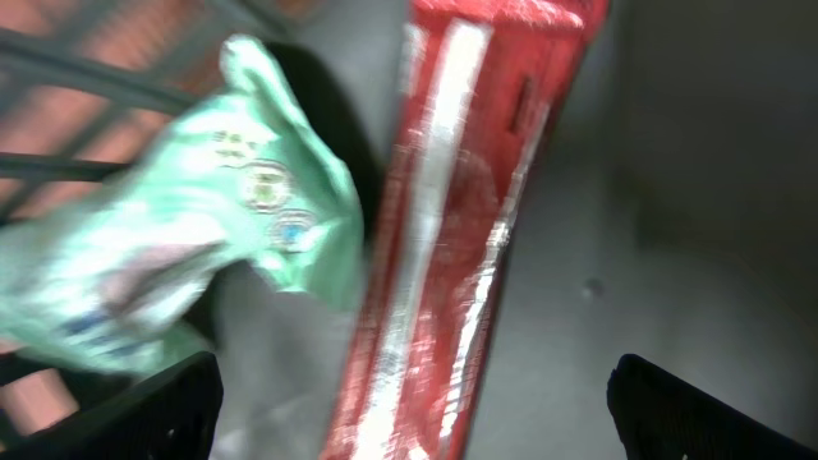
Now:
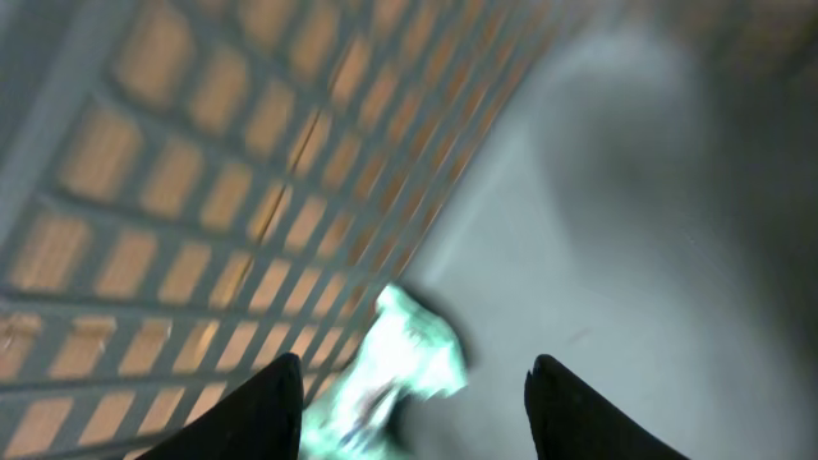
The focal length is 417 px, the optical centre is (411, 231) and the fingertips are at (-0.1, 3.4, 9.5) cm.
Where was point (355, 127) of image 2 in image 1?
out of view
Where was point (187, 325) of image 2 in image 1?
out of view
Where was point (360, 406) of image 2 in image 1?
[118, 278]
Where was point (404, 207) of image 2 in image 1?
out of view
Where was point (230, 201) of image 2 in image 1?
out of view
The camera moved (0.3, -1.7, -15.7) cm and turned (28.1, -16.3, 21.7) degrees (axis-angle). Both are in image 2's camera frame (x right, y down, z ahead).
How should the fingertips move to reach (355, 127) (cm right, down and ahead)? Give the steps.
In image 1: out of view, so can't triangulate
Depth by eye ≈ 20.3 cm
Right of the camera = (x - centre x) · depth / focal length = (355 - 411) · 20.3 / 417 = -2.7 cm
Down from the camera = (y - centre y) · depth / focal length = (127 - 231) · 20.3 / 417 = -5.1 cm
Offset = (right, down, depth) - fingertips = (-2.7, -5.1, 20.3) - (-0.1, 3.4, 9.5) = (-2.6, -8.5, 10.8) cm
Between the fingers? no
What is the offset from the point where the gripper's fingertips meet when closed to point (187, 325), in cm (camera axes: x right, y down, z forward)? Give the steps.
In image 1: out of view, so can't triangulate
Depth by eye ≈ 18.7 cm
Right of the camera ≈ -10.2 cm
Down from the camera ≈ 4.3 cm
Offset = (right, down, depth) - fingertips = (-10.2, 4.3, 18.7) - (-0.1, 3.4, 9.5) = (-10.1, 0.9, 9.2) cm
Between the fingers? no
